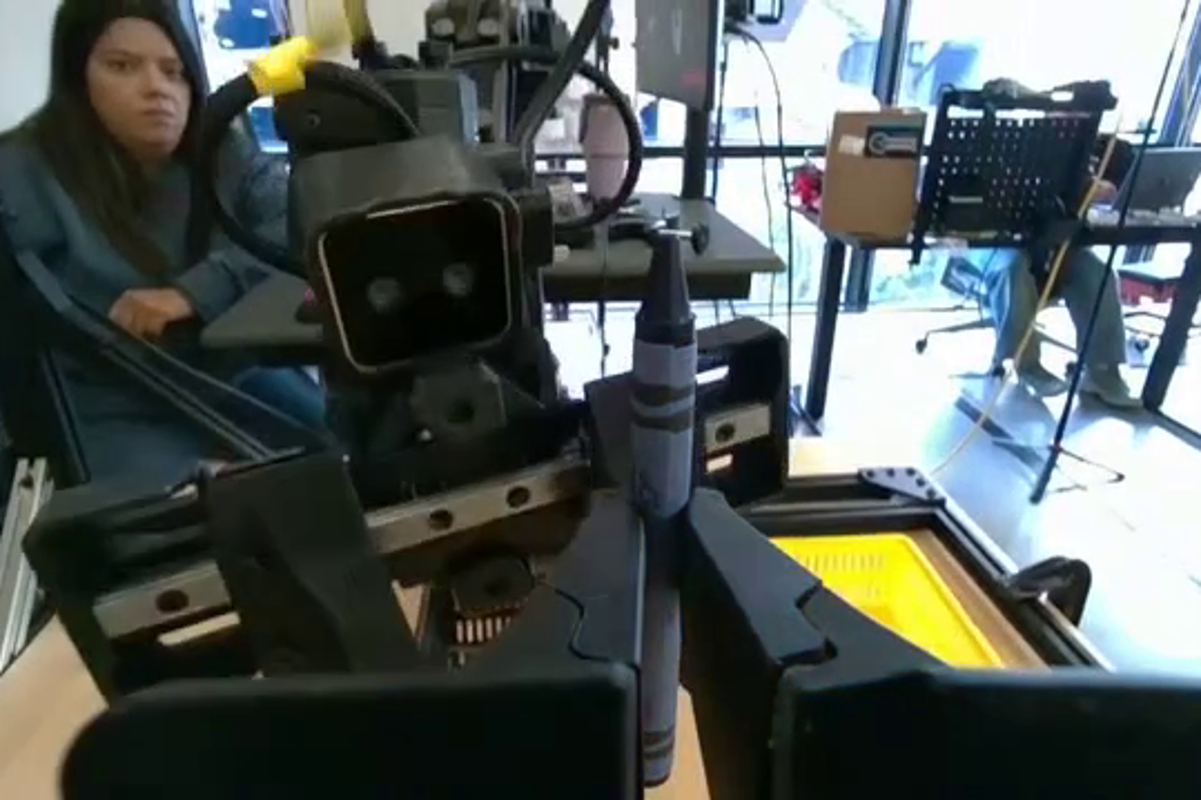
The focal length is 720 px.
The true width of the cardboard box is 10.3 inches.
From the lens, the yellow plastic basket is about 21.6 inches away.
